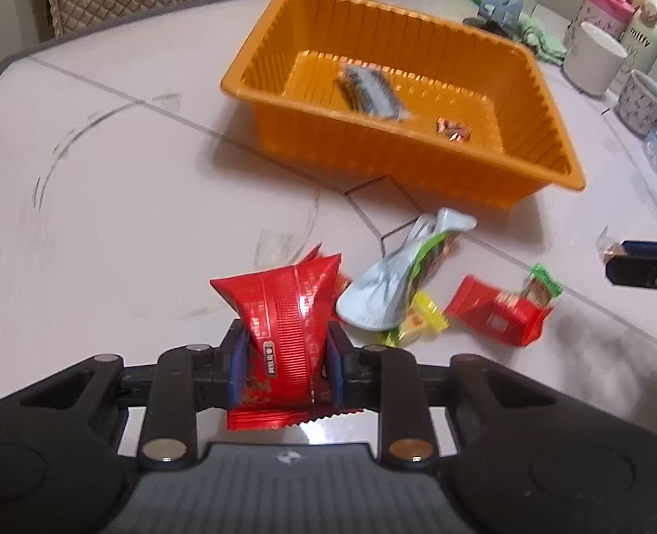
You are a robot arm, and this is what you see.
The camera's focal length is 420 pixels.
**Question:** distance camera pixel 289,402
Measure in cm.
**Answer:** 14.3 centimeters

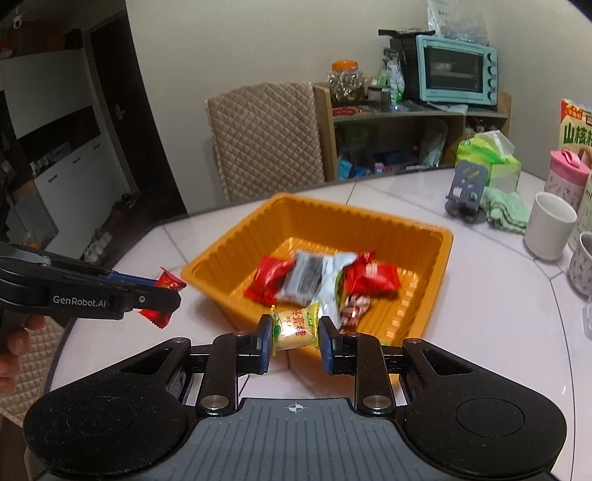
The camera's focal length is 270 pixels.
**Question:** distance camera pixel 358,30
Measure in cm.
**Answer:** 94.5 centimeters

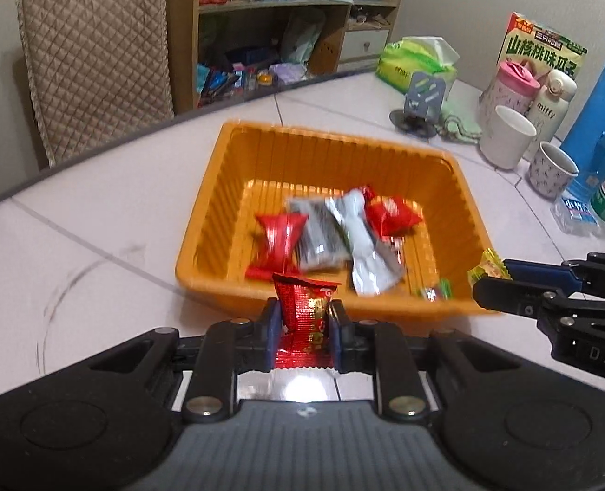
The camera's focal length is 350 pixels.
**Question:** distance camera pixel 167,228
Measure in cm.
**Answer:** 34.0 centimeters

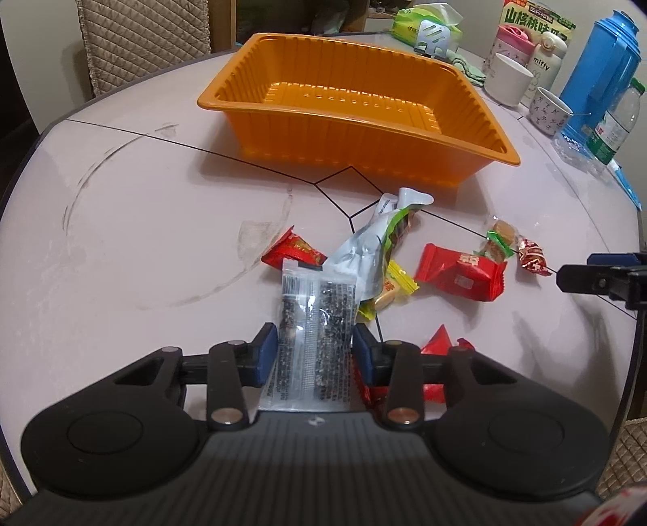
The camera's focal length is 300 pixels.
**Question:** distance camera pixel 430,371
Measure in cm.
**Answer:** 9.2 centimeters

